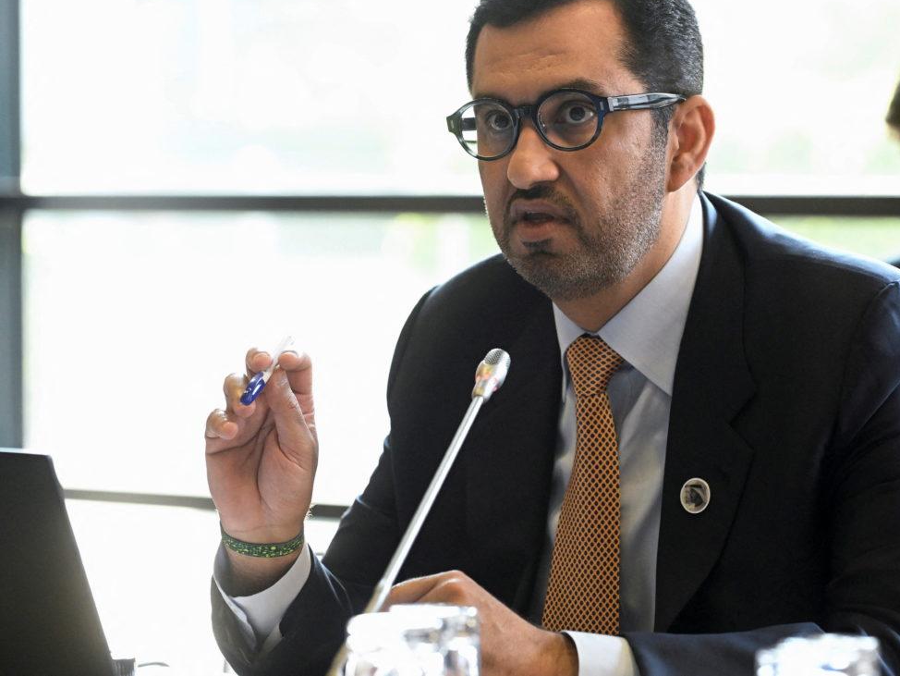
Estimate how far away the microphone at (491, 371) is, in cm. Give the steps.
Opposite edges: (501, 348), (480, 399)
True span across the line of sight ≈ 3.3 cm
Apparent span = √((501 − 480)² + (399 − 348)²) = 55 px
Focal length ≈ 5140 px
Depth = focal length × true span ÷ apparent span = 5140 × 3.3 ÷ 55 = 308.4 cm
